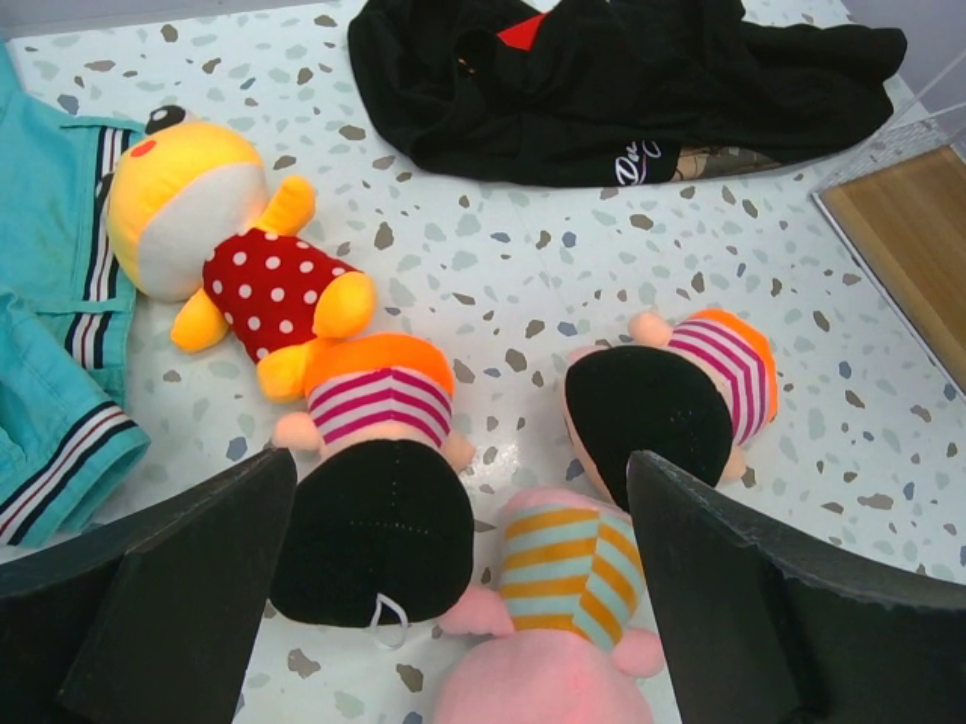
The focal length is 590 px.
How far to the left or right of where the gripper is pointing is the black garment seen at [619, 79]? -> 11.8 cm right
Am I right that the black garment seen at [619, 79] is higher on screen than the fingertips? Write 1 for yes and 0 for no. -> 1
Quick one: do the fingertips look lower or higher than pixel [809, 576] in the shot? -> higher
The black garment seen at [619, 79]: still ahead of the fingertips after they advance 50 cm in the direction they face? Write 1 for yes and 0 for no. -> 0
